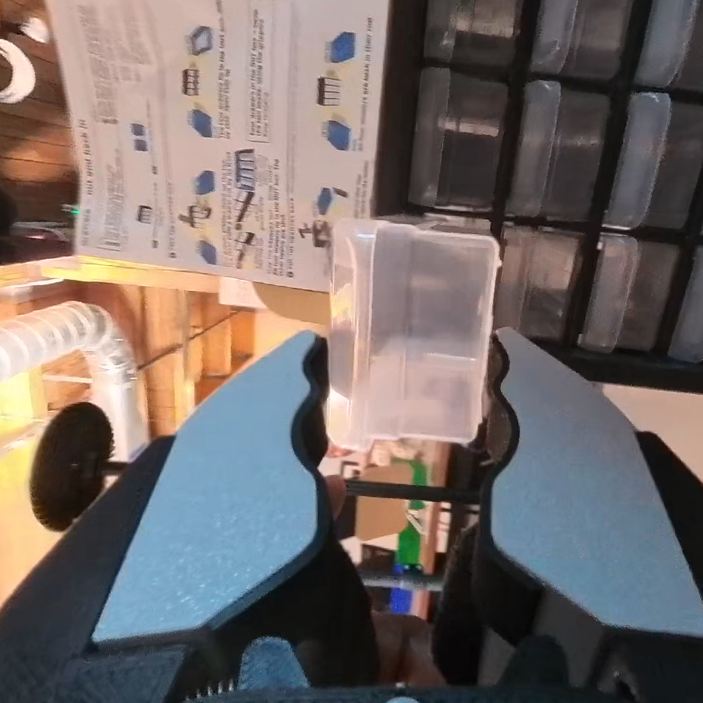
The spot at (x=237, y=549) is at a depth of 73 mm.
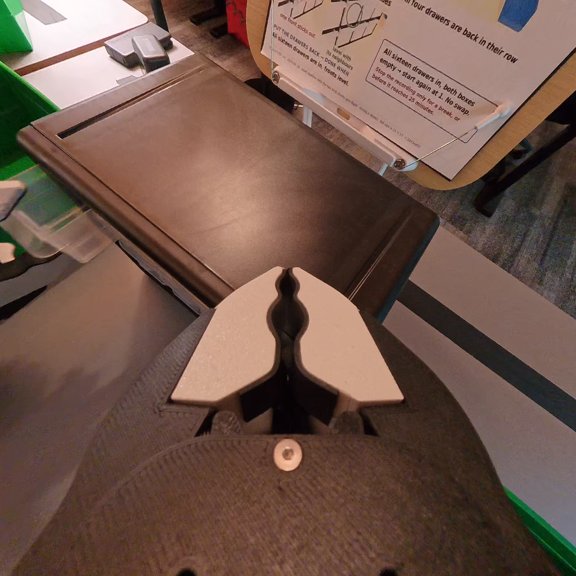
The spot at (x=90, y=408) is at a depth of 285 mm.
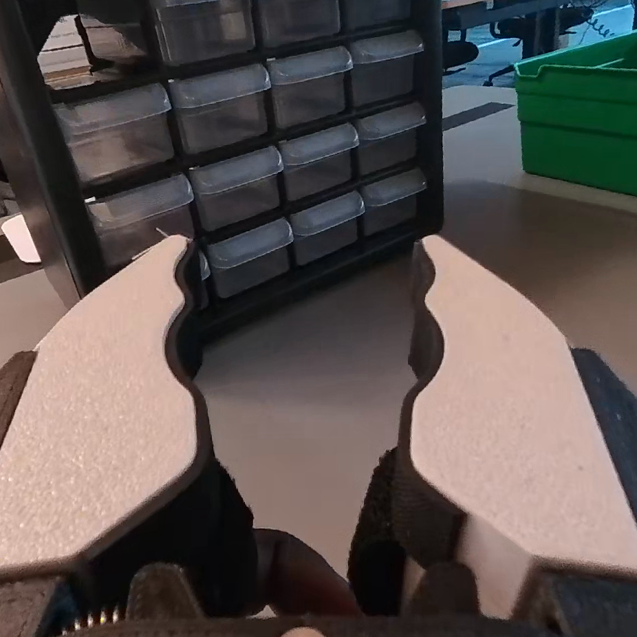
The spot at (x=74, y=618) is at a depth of 64 mm.
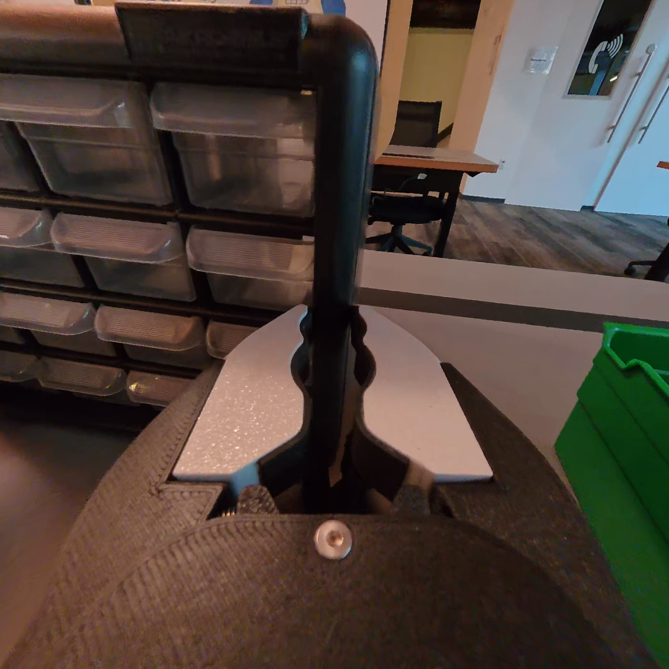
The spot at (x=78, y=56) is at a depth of 90 mm.
